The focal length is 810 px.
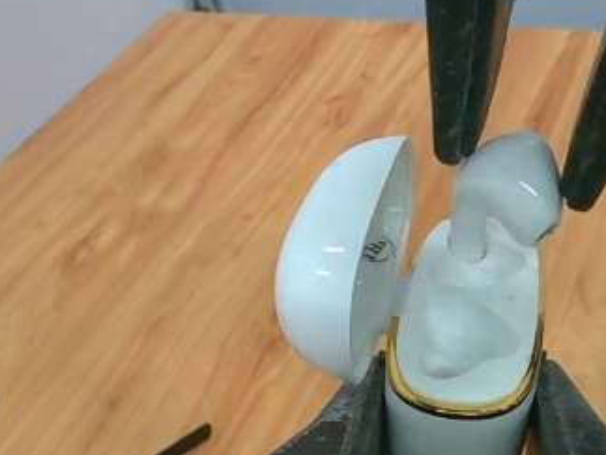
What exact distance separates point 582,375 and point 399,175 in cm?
35.5

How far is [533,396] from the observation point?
11.6cm

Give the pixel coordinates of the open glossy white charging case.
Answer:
[466, 394]

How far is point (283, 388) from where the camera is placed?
0.494 m

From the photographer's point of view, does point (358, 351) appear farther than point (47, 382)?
No

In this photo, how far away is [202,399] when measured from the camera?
50.4 centimetres

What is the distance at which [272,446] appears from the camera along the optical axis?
464 mm

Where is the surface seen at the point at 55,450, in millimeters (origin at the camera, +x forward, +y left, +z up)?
(503, 142, -131)

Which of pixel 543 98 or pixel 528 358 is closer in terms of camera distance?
pixel 528 358

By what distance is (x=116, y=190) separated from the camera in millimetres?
698

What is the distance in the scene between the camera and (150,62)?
85.7cm

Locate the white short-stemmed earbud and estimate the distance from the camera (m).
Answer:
(505,188), 0.124 m

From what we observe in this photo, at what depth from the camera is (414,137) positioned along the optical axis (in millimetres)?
659

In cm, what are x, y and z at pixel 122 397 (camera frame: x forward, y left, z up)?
(52.3, 10.8, -10.6)

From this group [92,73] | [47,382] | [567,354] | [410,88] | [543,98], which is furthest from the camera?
[92,73]

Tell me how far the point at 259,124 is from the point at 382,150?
60.0 centimetres

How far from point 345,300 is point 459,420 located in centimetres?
2.2

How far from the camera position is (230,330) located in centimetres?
54.3

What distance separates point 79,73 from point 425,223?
422 mm
